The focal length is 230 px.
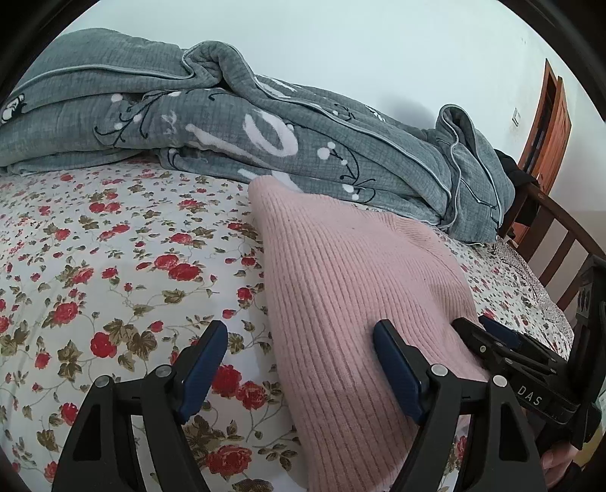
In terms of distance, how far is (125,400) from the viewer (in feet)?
0.175

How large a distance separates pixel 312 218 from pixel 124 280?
154 millimetres

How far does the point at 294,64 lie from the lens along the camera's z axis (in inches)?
18.84

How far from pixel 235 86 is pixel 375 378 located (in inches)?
16.28

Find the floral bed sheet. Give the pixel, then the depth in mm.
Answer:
[114, 273], 135 mm

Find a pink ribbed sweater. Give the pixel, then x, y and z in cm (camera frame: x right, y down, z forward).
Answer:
(352, 288), at (3.0, 1.5, 12.7)

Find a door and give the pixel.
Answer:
[549, 125]

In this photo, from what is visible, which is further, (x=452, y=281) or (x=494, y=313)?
(x=494, y=313)

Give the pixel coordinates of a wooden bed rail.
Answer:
(558, 261)

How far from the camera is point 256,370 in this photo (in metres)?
0.124

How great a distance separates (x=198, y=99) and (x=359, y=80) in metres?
0.551

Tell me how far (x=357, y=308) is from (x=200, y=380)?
84 mm

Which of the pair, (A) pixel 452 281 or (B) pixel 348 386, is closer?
(B) pixel 348 386

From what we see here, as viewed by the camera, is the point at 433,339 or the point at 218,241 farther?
the point at 218,241

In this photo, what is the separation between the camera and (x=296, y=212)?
180 mm

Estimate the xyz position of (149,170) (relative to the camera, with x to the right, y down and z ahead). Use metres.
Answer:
(-0.236, -0.144, 0.288)

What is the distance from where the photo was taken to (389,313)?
120mm

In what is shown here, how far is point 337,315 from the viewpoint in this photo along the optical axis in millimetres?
113

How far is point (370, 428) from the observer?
2.96 inches

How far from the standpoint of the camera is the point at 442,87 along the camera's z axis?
57.0cm

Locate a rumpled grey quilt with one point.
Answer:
(265, 133)

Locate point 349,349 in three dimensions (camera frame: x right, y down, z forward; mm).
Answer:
(23, 41, 100)
